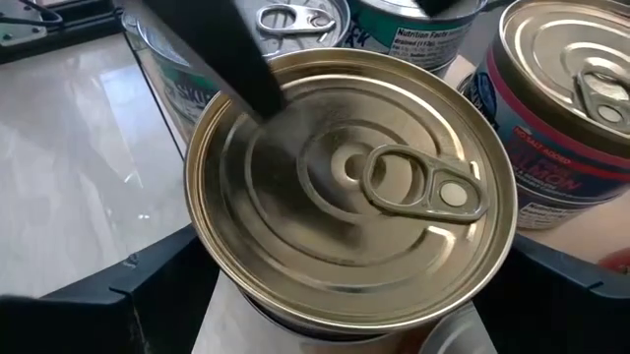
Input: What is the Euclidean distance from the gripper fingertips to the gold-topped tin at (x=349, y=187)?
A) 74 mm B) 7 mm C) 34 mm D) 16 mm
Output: C
